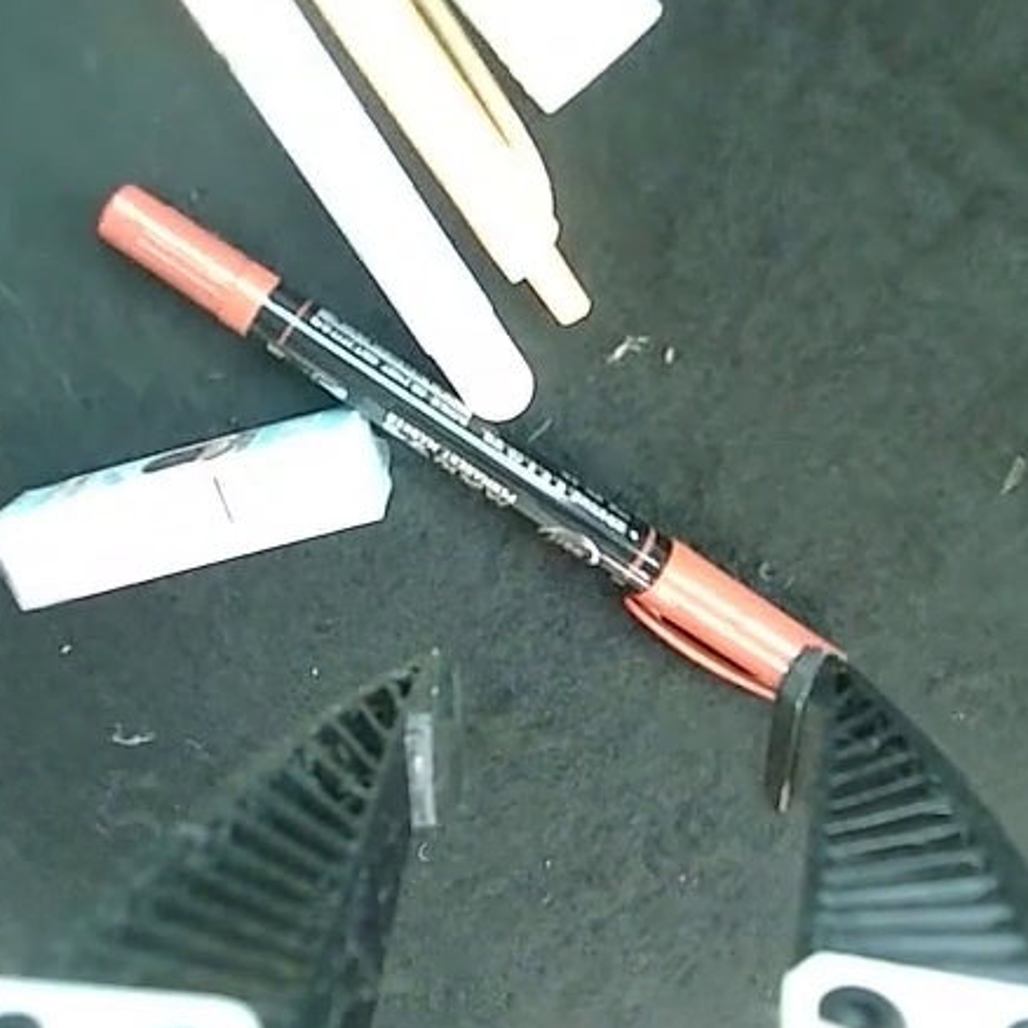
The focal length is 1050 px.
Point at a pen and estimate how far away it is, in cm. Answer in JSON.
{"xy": [465, 442], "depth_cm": 18.1}
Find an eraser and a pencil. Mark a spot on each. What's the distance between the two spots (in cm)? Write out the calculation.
Eraser: at (193, 508), depth ≈ 17.1 cm
Pencil: at (465, 125), depth ≈ 16.6 cm
Offset across the image ≈ 7.5 cm
Depth offset = 17.1 − 16.6 = 0.5 cm
Total distance = √(offset across the image² + depth offset²) = √(7.5² + 0.5²) = 7.5 cm
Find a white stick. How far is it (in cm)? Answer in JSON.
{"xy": [357, 184], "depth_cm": 16.7}
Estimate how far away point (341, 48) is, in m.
0.165
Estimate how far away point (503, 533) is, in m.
0.193
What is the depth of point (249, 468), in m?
0.169
